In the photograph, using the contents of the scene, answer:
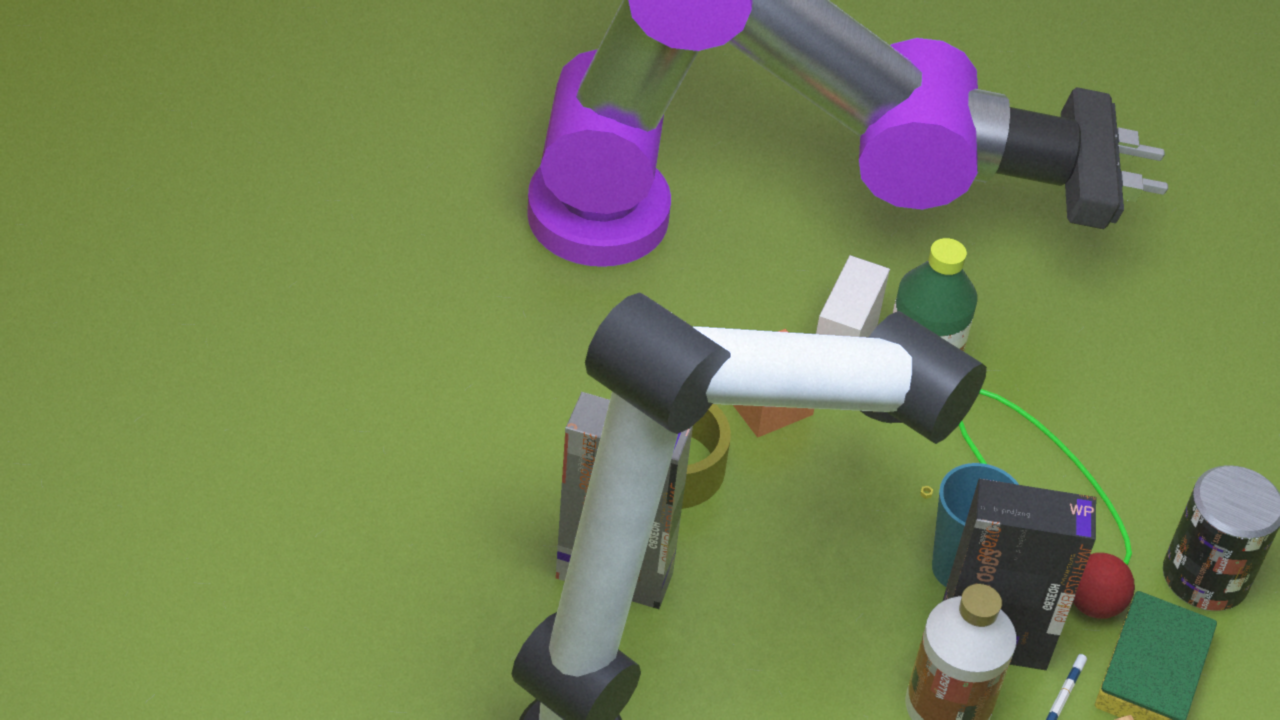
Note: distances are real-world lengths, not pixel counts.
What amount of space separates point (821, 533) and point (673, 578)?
0.449 ft

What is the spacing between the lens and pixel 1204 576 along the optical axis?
5.830ft

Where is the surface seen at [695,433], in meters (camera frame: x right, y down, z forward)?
(0.048, 0.064, 1.891)

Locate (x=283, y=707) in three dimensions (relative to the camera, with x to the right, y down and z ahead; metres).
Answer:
(-0.278, 0.271, 1.689)

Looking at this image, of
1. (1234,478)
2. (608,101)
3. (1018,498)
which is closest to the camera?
(1018,498)

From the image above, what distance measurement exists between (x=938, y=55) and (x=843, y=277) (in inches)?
8.34

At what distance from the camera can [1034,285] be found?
2.049m

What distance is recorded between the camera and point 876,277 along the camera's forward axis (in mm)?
1920

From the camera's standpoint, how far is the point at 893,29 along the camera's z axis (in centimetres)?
228.5

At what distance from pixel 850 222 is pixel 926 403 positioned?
0.656 m

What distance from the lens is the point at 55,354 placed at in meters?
1.911

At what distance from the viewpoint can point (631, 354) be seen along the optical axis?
1.373 m

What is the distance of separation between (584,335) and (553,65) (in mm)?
371

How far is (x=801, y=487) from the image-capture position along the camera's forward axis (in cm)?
186.9

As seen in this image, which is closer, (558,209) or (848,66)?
(848,66)

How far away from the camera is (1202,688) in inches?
69.24
